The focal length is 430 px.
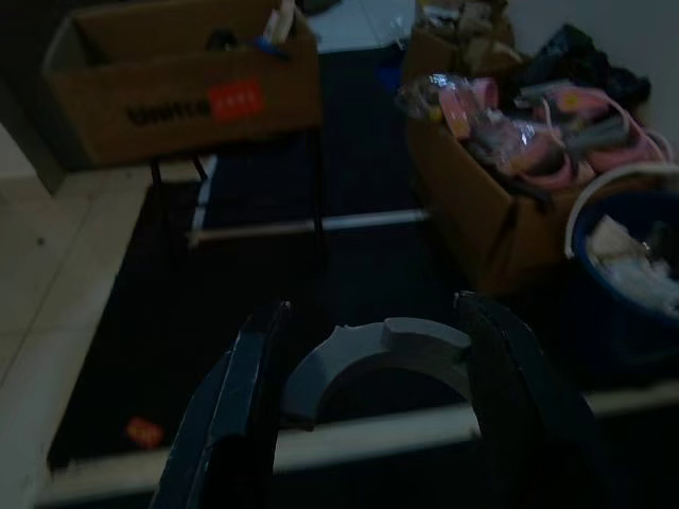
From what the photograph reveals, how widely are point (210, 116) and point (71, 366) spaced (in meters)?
0.687

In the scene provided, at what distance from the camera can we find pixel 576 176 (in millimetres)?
846

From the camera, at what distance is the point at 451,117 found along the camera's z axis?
0.952m

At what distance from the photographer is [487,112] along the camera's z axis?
991mm

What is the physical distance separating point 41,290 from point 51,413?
38.9 centimetres

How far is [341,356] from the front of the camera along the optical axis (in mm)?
94

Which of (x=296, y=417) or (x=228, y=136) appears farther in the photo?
(x=228, y=136)

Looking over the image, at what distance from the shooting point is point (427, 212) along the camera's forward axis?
1278 millimetres

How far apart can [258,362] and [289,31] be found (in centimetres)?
95.4

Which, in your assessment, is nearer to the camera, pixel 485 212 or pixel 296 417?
pixel 296 417

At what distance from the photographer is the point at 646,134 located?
0.852m

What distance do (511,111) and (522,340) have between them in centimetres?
106.0

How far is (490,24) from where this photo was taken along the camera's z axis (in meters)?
1.419

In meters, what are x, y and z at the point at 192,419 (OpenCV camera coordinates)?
(-0.024, 0.027, 0.069)

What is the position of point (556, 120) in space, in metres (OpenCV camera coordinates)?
(0.441, -0.262, 0.883)

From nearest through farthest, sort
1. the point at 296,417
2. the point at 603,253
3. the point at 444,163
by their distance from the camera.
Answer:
the point at 296,417, the point at 603,253, the point at 444,163

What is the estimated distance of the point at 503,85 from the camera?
44.78 inches

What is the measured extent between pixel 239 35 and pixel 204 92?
1.018 ft

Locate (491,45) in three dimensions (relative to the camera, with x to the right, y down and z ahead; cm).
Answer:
(45.2, -60.8, 129.4)

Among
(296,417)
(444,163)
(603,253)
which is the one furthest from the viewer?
(444,163)

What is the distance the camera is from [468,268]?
3.486 ft

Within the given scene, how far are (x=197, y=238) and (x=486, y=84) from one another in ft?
2.872
